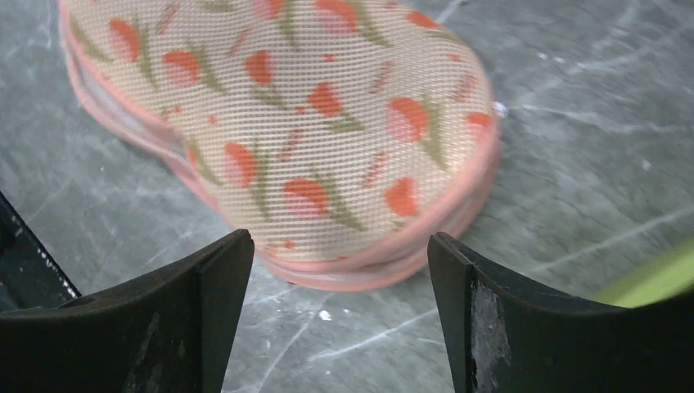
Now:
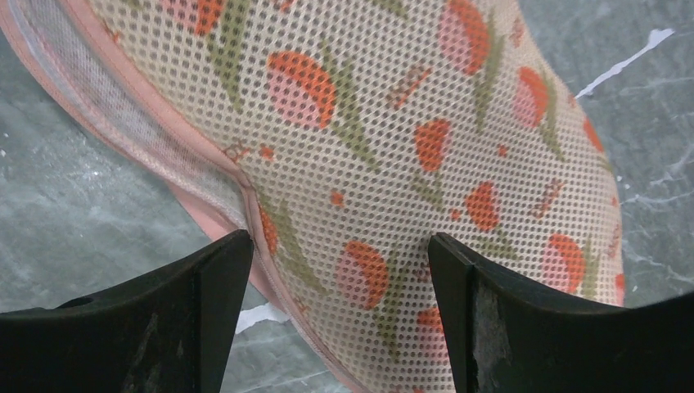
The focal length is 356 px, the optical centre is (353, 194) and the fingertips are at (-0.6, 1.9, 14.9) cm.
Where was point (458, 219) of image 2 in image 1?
[307, 113]
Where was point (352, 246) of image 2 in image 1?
[229, 147]
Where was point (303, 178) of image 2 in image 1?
[196, 116]
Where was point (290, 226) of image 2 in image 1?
[198, 149]
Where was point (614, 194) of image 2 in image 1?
[452, 52]
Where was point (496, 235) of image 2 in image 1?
[344, 116]
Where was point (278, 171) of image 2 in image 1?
[186, 117]
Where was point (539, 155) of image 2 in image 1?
[365, 51]
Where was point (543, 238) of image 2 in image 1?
[384, 106]
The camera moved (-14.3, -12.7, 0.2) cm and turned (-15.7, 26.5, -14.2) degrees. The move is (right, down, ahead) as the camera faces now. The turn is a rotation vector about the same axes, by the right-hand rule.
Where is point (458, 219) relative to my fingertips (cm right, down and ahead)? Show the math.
In image 1: (307, 113)
Lens distortion: small
Corrected for the turn = (307, 113) rotated by (15.7, -26.5, 14.2) degrees = (141, -65)
Shift in x = 141 − 458 = -317 px
Pixels from centre = 141 − 353 = -212 px
Depth = (focal length × move right − pixels from centre × move ahead) ÷ shift = (356 × (-14.3) − (-212) × 0.2) ÷ (-317) = (-5090.8 − (-42.4)) ÷ (-317) = -5048.4 ÷ (-317) = 15.9 cm
Right of the camera = (x − centre x) × depth ÷ focal length = (458 − 353) × 15.9 ÷ 356 = 4.7 cm
Down from the camera = (y − centre y) × depth ÷ focal length = (219 − 194) × 15.9 ÷ 356 = 1.1 cm
Offset = (right, down, depth) − fingertips = (4.7, 1.1, 15.9) − (-0.6, 1.9, 14.9) = (5.3, -0.8, 1.0) cm
Would the fingertips close on that exact spot? no
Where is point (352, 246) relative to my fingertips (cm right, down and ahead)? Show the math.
In image 1: (229, 147)
Lens distortion: small
Corrected for the turn = (229, 147) rotated by (15.7, -26.5, 14.2) degrees = (-1, -70)
Shift in x = -1 − 352 = -353 px
Pixels from centre = -1 − 353 = -354 px
Depth = (focal length × move right − pixels from centre × move ahead) ÷ shift = (356 × (-14.3) − (-354) × 0.2) ÷ (-353) = (-5090.8 − (-70.8)) ÷ (-353) = -5020 ÷ (-353) = 14.2 cm
Right of the camera = (x − centre x) × depth ÷ focal length = (352 − 353) × 14.2 ÷ 356 = 0.0 cm
Down from the camera = (y − centre y) × depth ÷ focal length = (246 − 194) × 14.2 ÷ 356 = 2.1 cm
Offset = (right, down, depth) − fingertips = (0.0, 2.1, 14.2) − (-0.6, 1.9, 14.9) = (0.6, 0.2, -0.7) cm
Would the fingertips close on that exact spot? yes
